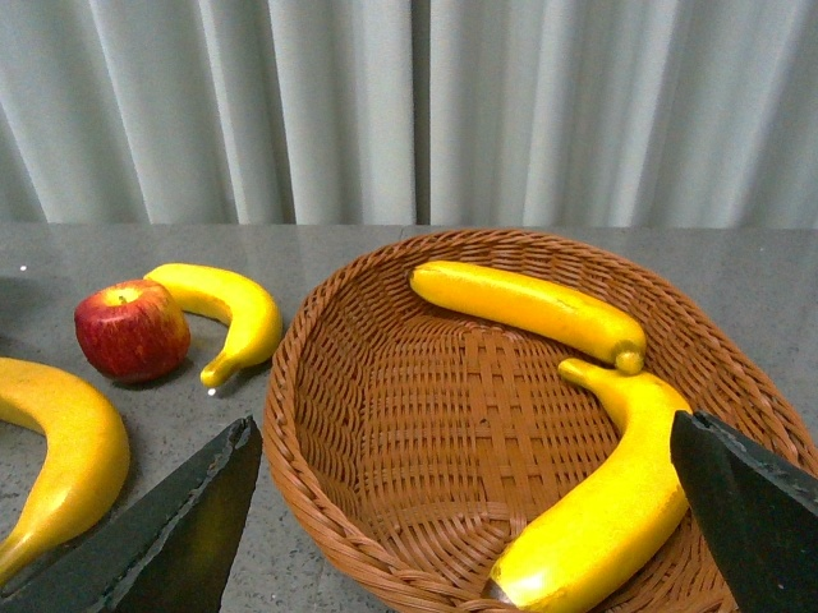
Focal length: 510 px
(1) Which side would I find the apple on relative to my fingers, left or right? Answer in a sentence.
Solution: Compared with the jaws, the apple is off to the left.
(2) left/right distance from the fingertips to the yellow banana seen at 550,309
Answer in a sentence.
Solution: Lining my fingers up with the yellow banana seen at 550,309 takes a sideways move of 94 mm to the right.
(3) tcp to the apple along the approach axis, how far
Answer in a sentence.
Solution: The apple lies ahead of the gripper tips, along the gripper axis, by 219 mm.
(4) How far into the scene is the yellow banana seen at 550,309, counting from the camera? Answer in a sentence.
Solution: In this image, the depth of the yellow banana seen at 550,309 is roughly 371 mm.
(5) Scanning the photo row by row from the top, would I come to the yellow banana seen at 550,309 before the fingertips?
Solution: Yes.
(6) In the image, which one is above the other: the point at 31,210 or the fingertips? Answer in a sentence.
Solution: The point at 31,210 appears above the fingertips in the image.
